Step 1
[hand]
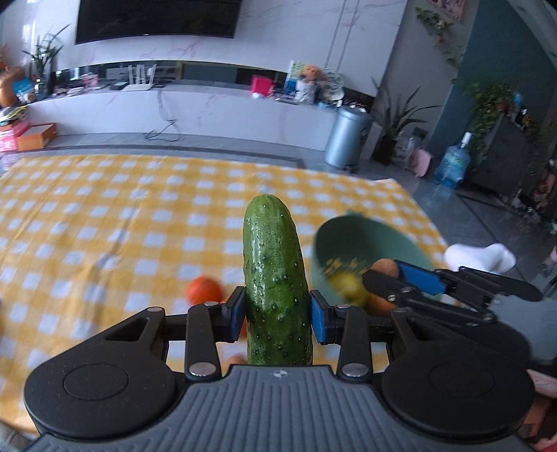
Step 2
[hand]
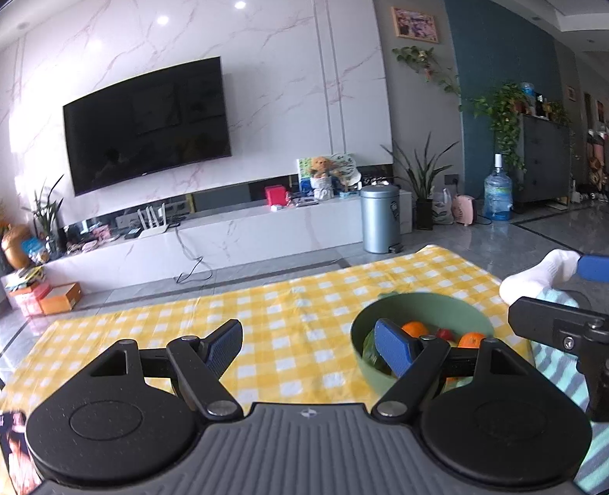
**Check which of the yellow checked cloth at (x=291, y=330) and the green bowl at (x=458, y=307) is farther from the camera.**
yellow checked cloth

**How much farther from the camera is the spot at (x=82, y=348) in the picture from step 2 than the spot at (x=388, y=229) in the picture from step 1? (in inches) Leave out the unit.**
3.1

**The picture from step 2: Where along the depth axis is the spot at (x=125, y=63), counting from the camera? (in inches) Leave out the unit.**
56.5

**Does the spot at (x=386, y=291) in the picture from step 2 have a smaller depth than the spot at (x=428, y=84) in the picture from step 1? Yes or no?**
yes

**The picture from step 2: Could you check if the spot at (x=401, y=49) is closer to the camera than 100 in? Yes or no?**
yes

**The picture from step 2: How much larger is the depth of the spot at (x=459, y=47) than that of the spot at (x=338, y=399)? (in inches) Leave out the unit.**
59.0

